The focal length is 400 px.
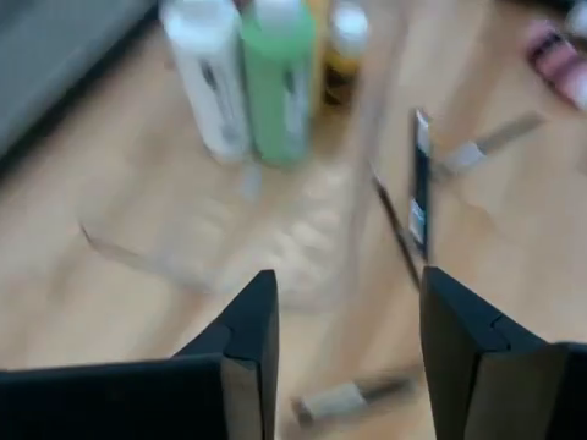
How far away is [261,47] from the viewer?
0.821 feet

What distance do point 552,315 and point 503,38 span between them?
11.95 inches

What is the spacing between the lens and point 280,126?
316 mm

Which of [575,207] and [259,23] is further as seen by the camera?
[575,207]

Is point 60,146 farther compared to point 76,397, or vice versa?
point 60,146

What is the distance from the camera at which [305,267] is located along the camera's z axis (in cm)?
33.2

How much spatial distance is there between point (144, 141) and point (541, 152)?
0.381m

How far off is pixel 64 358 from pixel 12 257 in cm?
10.2

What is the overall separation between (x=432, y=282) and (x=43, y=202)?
369mm

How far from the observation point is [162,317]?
1.038 ft

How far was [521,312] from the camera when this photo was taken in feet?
1.036

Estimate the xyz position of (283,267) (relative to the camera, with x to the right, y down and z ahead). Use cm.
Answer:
(-0.9, 3.9, 33.2)

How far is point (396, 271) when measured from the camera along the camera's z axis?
330 millimetres

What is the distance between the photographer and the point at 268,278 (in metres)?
0.098

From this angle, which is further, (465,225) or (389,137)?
(389,137)

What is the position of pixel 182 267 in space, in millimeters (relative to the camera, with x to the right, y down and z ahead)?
(-92, 39, 332)

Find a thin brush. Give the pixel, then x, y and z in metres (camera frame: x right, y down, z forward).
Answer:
(350, 397), at (0.042, 0.133, 0.292)

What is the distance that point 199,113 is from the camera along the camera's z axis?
30.8 centimetres
